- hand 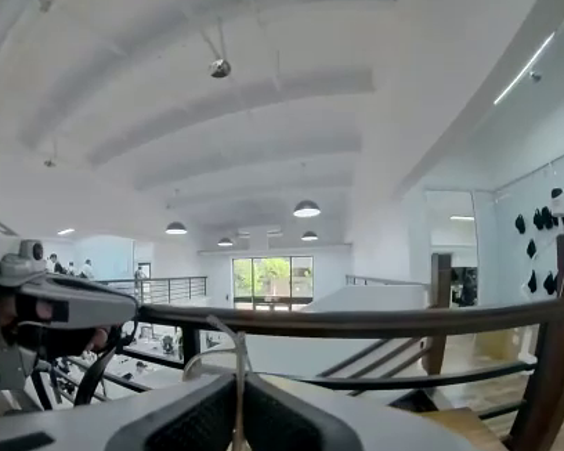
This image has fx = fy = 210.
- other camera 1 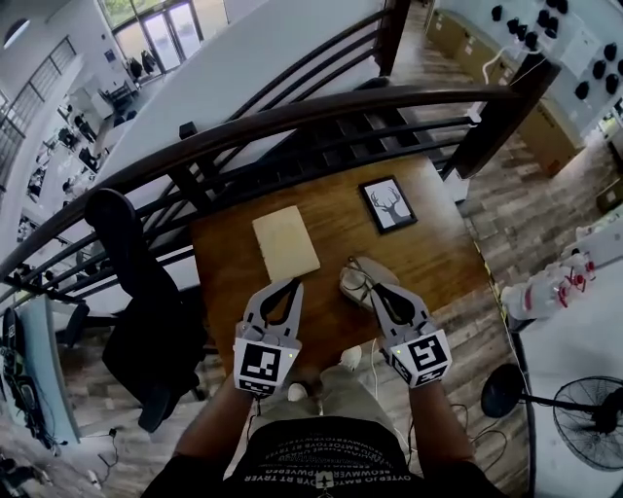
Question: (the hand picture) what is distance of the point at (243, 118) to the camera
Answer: 3.35 m

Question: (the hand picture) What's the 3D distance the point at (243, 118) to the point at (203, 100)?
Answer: 0.71 m

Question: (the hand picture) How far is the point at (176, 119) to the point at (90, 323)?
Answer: 3.91 m

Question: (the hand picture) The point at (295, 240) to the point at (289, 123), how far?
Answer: 3.40 m

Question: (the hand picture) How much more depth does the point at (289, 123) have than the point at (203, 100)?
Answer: 0.73 m

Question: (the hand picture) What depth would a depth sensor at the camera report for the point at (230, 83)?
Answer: 2.68 m

